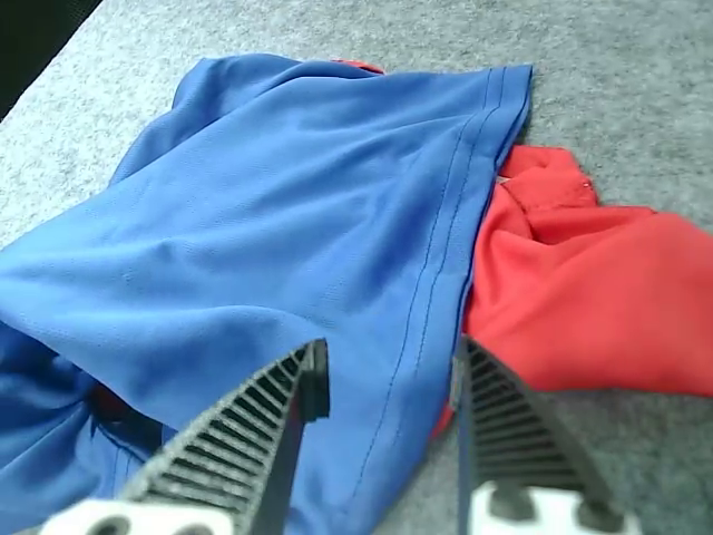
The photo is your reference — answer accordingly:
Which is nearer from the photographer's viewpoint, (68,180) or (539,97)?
(539,97)

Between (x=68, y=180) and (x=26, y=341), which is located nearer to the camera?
(x=26, y=341)

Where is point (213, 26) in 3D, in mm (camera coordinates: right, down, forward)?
(-95, -163, 340)

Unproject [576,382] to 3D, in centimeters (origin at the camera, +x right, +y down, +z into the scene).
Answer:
(7.2, 3.7, 16.4)

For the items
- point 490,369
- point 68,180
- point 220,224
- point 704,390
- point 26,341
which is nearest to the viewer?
point 490,369

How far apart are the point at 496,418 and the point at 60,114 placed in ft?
1.195

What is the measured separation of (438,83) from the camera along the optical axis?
250 millimetres

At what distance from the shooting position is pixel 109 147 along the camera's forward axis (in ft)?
1.025

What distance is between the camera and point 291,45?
30.7 cm

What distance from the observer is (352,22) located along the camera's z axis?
30.1 cm

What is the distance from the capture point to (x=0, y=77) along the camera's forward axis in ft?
1.881

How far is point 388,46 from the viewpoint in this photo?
0.929 ft

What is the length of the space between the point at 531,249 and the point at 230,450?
12.6 cm

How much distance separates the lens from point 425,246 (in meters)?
0.201

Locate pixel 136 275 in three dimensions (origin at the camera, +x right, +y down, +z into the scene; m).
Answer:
(-0.086, 0.003, 0.200)

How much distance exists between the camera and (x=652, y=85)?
0.732ft

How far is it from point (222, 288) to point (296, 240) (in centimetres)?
3.6

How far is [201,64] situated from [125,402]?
0.166m

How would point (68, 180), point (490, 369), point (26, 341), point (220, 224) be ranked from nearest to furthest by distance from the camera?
1. point (490, 369)
2. point (26, 341)
3. point (220, 224)
4. point (68, 180)

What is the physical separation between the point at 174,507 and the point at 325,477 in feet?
0.343

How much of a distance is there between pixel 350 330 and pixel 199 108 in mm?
135

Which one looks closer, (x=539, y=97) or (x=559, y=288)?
(x=559, y=288)

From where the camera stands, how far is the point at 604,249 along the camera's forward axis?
166 millimetres
